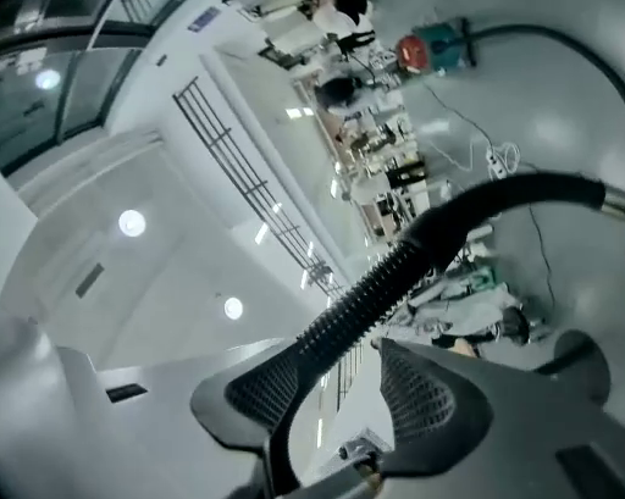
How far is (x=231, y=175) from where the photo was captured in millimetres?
3897

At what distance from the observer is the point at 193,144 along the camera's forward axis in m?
3.525

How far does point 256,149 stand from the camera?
321.8 centimetres

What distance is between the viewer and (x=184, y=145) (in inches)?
140.33

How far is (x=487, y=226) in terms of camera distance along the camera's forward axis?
4.252 ft

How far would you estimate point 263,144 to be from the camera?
10.555 ft

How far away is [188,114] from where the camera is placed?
3056 millimetres

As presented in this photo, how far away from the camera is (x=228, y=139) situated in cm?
338.0

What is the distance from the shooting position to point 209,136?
11.017ft

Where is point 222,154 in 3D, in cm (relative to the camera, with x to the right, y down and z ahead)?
(-196.3, -202.5, 360.1)
